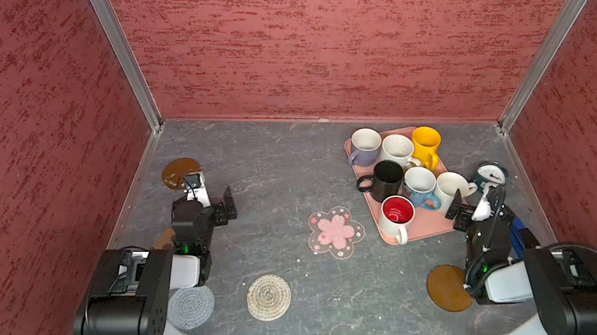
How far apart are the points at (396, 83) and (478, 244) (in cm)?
57.7
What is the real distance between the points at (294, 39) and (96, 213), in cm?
70.6
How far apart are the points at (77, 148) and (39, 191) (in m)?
0.150
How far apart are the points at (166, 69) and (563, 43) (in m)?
1.133
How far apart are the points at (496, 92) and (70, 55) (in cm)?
119.4
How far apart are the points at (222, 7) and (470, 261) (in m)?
0.853
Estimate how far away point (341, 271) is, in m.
0.914
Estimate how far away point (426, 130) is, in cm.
109.1
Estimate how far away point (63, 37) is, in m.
0.822
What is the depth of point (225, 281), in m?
0.899
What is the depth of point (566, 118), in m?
0.981
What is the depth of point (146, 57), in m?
1.086
